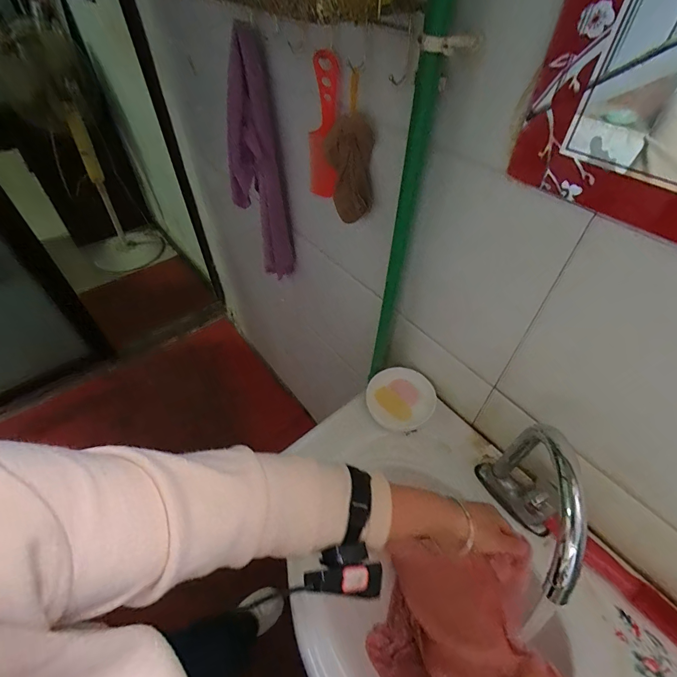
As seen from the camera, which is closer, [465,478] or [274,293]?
[465,478]

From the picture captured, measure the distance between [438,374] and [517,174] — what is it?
397mm

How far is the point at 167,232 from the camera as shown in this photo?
239.4cm

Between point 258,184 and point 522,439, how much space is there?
73.0 cm

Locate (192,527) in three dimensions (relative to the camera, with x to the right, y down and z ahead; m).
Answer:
(-0.098, 0.127, 0.246)

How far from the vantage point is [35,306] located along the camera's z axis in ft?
5.049

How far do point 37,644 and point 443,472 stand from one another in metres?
0.567

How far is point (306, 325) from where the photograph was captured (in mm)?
1677

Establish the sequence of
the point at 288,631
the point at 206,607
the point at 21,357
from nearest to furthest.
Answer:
1. the point at 206,607
2. the point at 288,631
3. the point at 21,357

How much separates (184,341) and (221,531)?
153.5 cm

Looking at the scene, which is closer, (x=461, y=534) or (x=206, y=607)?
(x=461, y=534)

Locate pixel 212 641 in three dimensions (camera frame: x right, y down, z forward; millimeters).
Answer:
(-367, 881, 1065)

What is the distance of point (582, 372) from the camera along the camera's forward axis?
530 millimetres

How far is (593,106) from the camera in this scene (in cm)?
123.1

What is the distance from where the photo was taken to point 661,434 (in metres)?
0.503

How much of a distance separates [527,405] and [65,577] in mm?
584

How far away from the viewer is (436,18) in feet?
1.130

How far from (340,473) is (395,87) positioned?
461 mm

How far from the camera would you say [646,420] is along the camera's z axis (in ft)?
1.672

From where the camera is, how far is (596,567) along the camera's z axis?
20.54 inches

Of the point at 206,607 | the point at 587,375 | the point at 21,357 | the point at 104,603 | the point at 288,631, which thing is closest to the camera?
the point at 104,603

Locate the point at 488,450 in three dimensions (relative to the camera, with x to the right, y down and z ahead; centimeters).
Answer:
(26.3, 19.7, 64.2)

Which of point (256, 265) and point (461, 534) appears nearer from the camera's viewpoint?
point (461, 534)
